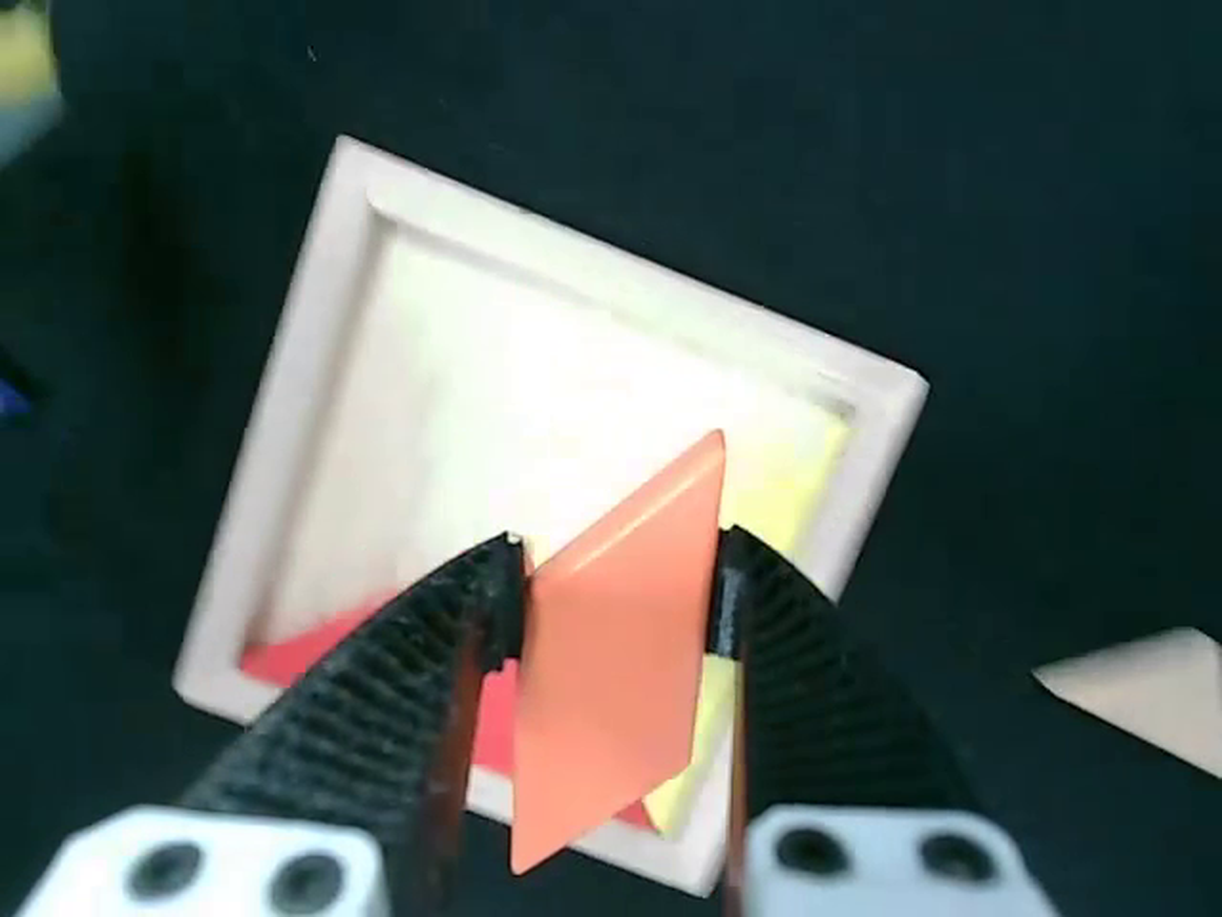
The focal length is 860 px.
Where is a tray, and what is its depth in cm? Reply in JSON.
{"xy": [363, 287], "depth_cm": 17.6}
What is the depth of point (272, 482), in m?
0.181
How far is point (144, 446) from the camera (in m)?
0.189
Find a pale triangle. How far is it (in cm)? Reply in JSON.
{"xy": [1146, 688], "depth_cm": 18.8}
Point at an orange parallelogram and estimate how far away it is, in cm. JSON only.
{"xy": [611, 640], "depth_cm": 13.8}
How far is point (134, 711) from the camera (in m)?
0.198
